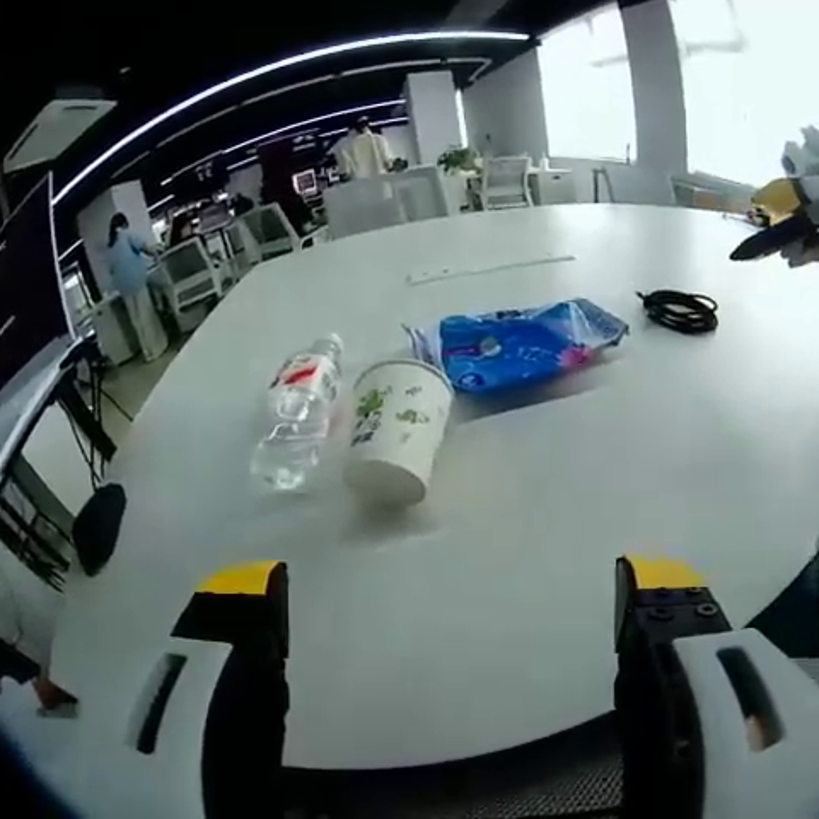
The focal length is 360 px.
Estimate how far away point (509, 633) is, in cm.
15.7
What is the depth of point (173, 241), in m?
2.10
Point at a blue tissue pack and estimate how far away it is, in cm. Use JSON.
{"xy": [505, 348], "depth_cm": 31.0}
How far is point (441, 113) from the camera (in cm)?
432.1
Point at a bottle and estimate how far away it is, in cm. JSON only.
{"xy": [301, 396], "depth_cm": 26.0}
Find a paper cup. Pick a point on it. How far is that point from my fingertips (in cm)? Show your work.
Where the fingertips would meet: pixel (445, 545), depth ≈ 12.4 cm
Paper cup: pixel (400, 396), depth ≈ 22.4 cm
Forward = object depth − fingertip depth = 22.4 − 12.4 = 10.0 cm
Right of the fingertips ≈ -3.0 cm
Down from the fingertips ≈ -5.7 cm
Distance = √(forward² + right² + down²) = √(10.0² + (-3.0)² + (-5.7)²) = 11.9 cm
